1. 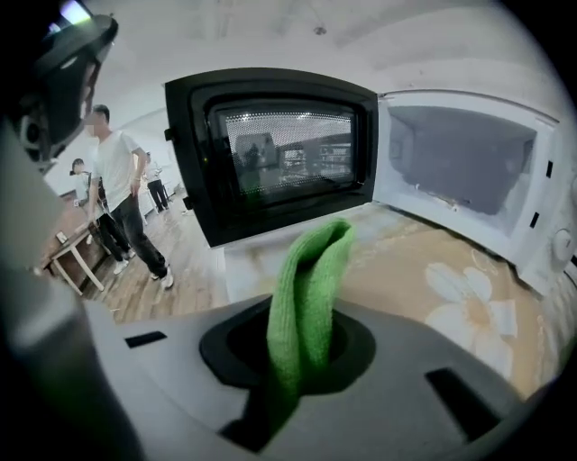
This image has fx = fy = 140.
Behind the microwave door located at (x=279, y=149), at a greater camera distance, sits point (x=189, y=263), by 1.090 metres.
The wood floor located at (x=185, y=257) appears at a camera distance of 1.387 metres.
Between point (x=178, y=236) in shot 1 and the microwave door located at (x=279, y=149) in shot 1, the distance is 2.446 metres.
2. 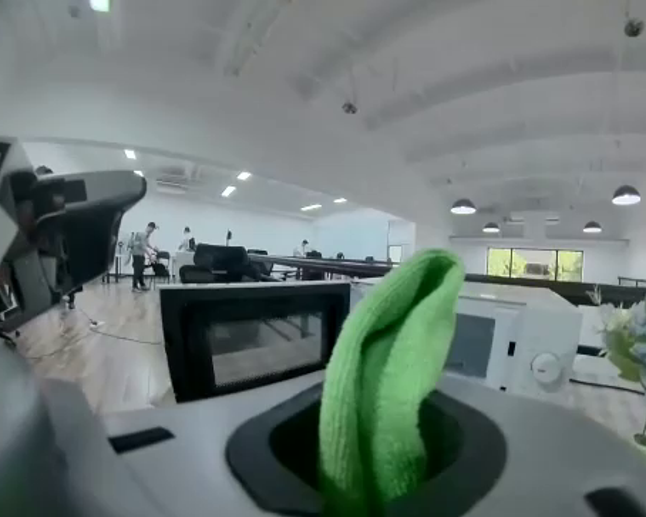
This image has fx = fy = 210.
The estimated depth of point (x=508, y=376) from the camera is 0.223 metres.
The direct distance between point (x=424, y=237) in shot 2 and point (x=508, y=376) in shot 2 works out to 6.436 metres.
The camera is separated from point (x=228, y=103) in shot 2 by 2.554 metres.
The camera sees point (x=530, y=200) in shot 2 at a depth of 4.322 metres.
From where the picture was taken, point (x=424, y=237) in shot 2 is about 5.965 metres away.
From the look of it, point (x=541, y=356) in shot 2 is 0.176 metres from the camera.
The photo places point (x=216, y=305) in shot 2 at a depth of 0.321 metres.
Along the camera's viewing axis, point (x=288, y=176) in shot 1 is 0.215 metres out.
